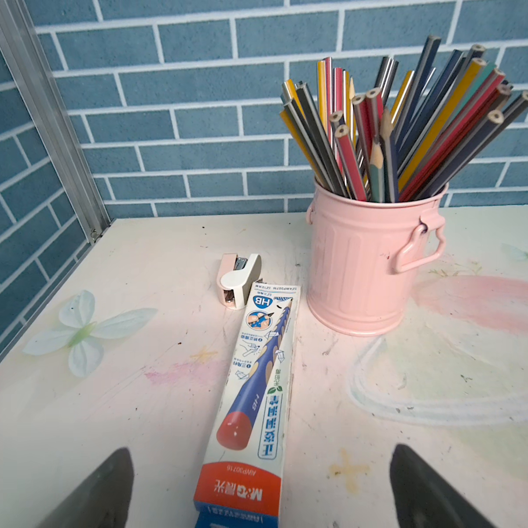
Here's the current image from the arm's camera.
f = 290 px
Query: What's the approach distance from the fingertips to the pink pencil cup? (Unit: centimetres)
Result: Something like 12.5 cm.
Query: how much to move the arm left or right and up or down so it lines up with the pink pencil cup
(Unit: centimetres)
Result: The offset is 7.2 cm right and 2.4 cm up.
